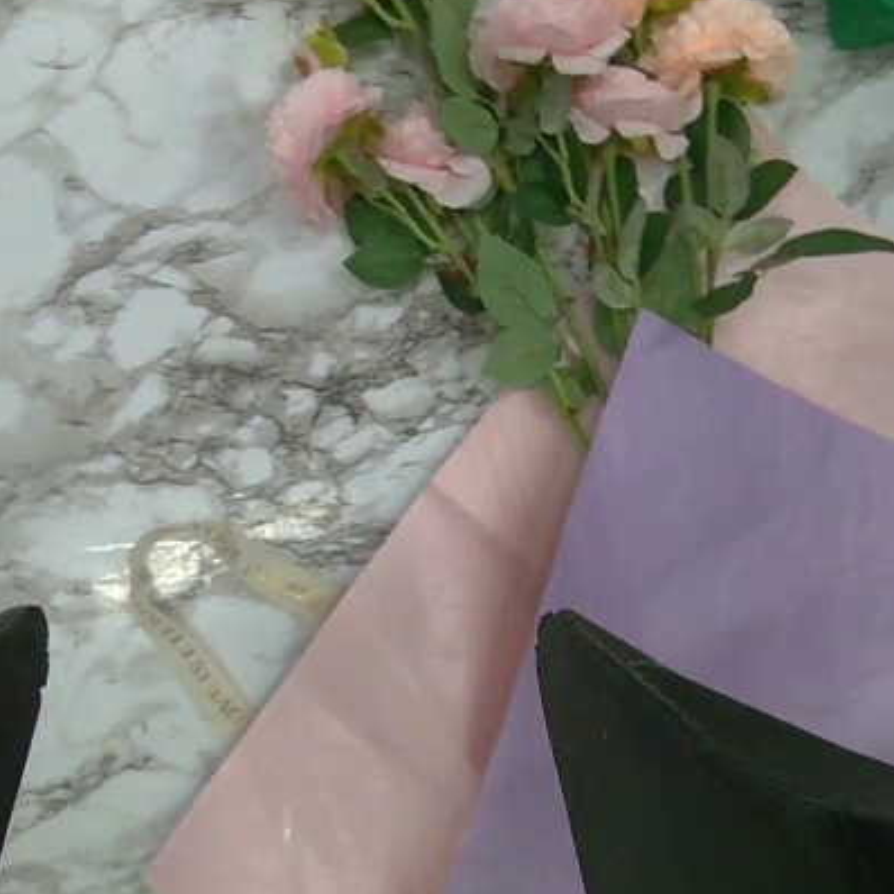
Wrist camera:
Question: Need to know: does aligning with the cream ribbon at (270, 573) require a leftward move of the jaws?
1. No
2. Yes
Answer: 2

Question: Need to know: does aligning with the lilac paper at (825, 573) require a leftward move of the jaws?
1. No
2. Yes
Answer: 1

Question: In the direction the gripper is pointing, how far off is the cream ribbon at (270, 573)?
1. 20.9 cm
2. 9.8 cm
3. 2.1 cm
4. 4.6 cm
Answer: 1

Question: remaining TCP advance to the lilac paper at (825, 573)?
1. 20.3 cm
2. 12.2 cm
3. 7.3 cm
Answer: 1

